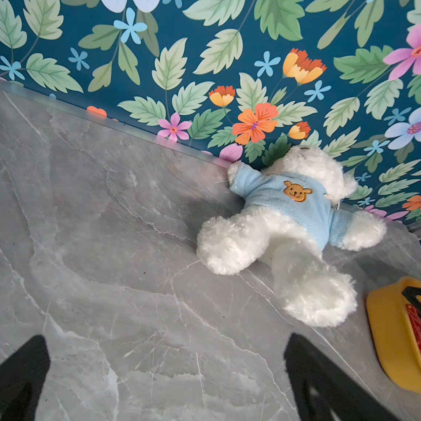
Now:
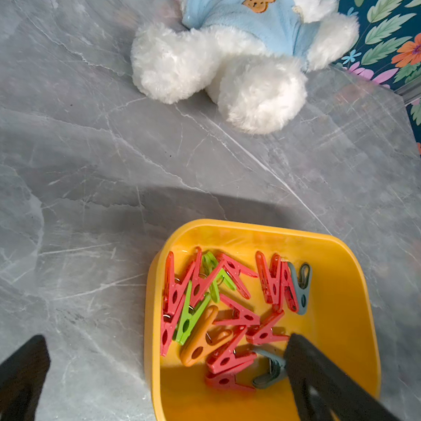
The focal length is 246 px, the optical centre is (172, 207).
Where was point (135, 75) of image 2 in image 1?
[201, 254]
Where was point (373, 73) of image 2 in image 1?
[387, 212]
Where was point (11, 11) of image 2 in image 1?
[104, 192]
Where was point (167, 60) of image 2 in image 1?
[232, 253]
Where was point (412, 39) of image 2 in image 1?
[419, 194]
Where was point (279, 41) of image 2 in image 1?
[318, 227]
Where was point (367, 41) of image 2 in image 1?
[380, 193]
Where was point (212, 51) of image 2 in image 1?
[263, 233]
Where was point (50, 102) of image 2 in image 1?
[128, 272]
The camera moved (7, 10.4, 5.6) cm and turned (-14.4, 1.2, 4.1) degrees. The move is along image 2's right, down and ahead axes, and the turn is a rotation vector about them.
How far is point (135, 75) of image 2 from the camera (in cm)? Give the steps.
In image 1: (201, 254)
Lens distortion: small, but non-square pixels can throw off triangulation
Depth: about 26.6 cm
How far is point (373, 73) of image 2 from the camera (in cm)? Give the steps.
In image 1: (387, 212)
Lens distortion: small, but non-square pixels can throw off triangulation
Depth: about 56.2 cm
